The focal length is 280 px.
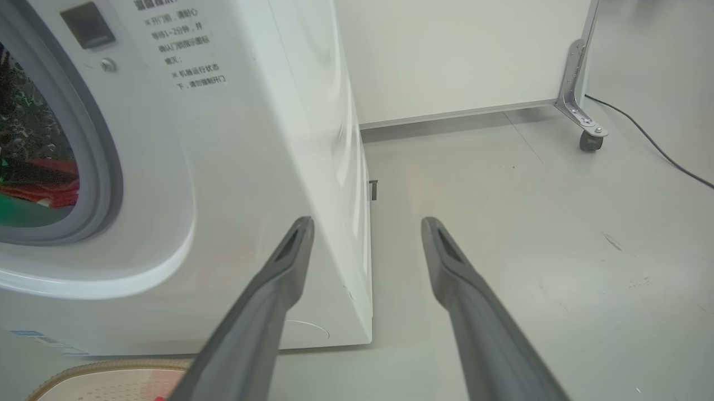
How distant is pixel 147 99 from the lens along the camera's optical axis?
0.167 metres

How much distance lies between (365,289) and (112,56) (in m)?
0.358

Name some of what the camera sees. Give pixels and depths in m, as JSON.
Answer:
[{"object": "washing machine", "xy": [251, 139], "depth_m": 0.168}]

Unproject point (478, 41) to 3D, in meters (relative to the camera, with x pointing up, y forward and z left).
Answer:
(0.384, 0.655, -0.294)

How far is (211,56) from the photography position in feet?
0.447

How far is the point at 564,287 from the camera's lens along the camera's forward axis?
0.448 m

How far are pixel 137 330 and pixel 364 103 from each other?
68.9cm

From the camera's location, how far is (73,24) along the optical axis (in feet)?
0.452

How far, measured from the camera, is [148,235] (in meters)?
0.258

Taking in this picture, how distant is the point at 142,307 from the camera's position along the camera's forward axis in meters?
0.317

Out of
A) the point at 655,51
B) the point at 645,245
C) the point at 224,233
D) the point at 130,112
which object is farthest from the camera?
the point at 655,51

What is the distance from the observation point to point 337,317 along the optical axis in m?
0.337

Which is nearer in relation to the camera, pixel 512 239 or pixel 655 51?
pixel 512 239

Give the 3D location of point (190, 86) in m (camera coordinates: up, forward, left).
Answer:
(0.062, 0.146, 0.090)

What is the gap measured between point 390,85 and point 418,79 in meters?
0.074

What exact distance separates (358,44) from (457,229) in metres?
0.496

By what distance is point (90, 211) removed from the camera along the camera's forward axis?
0.755 ft

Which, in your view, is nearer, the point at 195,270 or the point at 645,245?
the point at 195,270
